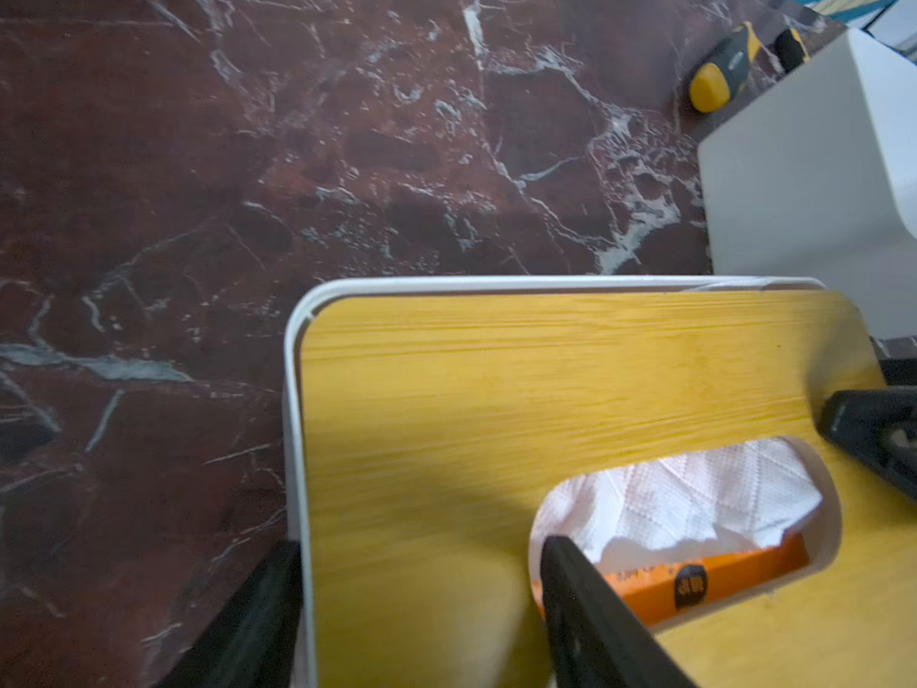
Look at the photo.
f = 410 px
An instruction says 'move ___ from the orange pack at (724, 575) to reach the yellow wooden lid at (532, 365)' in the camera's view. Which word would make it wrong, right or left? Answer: right
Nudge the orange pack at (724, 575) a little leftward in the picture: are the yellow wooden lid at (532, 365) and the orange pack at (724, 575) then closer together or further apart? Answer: closer together
